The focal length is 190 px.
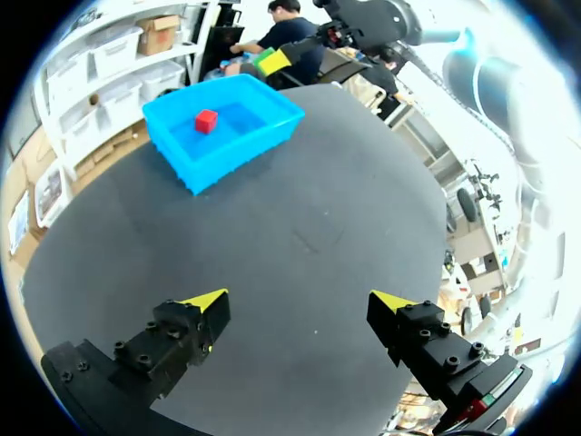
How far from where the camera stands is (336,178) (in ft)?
1.21

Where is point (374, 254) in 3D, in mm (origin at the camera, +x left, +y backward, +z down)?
(-138, -328, 59)

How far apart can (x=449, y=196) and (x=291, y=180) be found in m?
2.28

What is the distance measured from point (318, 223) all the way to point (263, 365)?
22.0 centimetres

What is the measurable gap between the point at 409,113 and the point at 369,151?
2146mm

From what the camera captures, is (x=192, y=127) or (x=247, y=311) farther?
(x=192, y=127)

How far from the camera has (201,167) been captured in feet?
0.64

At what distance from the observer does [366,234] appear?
1.114ft

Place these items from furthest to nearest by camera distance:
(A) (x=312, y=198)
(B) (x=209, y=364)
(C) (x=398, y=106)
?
(C) (x=398, y=106)
(A) (x=312, y=198)
(B) (x=209, y=364)

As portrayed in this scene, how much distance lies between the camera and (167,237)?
0.640 feet

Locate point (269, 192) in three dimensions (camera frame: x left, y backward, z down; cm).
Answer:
(4.5, -28.7, -4.6)

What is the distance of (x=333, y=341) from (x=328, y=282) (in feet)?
0.29

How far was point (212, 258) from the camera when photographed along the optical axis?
0.697 ft

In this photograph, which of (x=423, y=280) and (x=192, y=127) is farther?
(x=423, y=280)

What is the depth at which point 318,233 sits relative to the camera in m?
0.29

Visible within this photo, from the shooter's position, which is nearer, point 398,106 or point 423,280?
point 423,280

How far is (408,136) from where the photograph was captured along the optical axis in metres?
2.29

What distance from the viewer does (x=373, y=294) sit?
102 mm

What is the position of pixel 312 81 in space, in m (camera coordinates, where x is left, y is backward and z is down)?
(-0.085, -0.937, -0.861)

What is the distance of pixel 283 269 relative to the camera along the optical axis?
0.809ft

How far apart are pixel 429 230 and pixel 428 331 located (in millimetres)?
529

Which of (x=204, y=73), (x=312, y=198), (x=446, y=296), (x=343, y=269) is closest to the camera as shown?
(x=343, y=269)

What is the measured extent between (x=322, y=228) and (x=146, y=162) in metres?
0.30
